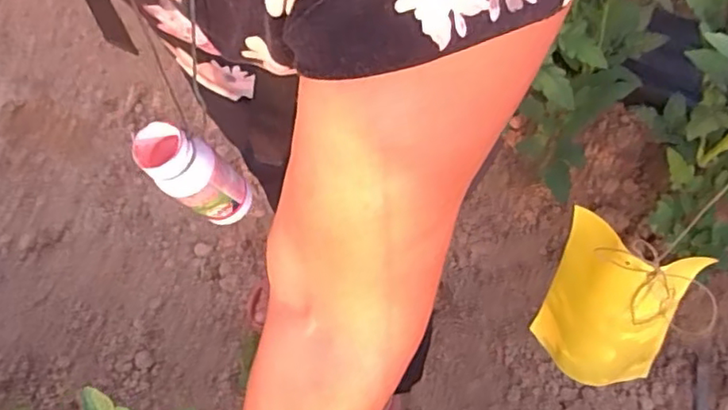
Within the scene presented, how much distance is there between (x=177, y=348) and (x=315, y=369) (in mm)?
917

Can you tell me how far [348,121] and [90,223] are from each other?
3.977 ft

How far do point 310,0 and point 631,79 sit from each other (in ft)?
3.604

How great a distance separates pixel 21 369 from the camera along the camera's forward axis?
3.458 feet

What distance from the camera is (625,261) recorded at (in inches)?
25.58

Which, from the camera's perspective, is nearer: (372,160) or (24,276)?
(372,160)

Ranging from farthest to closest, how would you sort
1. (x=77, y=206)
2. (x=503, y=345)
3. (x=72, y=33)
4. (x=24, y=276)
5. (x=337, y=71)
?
(x=72, y=33)
(x=77, y=206)
(x=24, y=276)
(x=503, y=345)
(x=337, y=71)

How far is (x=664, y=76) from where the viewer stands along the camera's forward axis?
1177mm

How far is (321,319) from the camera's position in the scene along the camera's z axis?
30.0 cm

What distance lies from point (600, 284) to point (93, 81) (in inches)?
50.16

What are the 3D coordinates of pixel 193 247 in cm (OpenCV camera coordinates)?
(-35.0, 8.7, 127.0)

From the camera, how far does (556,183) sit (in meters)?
1.134

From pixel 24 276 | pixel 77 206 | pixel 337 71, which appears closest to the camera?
pixel 337 71

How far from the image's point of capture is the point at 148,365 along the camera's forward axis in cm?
111.3

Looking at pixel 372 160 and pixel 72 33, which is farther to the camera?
pixel 72 33

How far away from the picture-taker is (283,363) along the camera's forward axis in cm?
31.2

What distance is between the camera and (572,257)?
2.444 ft

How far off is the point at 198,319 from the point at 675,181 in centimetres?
89.8

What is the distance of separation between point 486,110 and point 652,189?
1.057 meters

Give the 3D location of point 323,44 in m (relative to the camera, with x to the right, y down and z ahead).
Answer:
(-0.014, -0.055, 0.211)

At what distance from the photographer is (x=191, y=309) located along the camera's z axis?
3.914ft

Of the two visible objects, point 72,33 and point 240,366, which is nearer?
point 240,366

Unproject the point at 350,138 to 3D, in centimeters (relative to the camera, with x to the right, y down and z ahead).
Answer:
(-0.5, -2.4, 22.4)
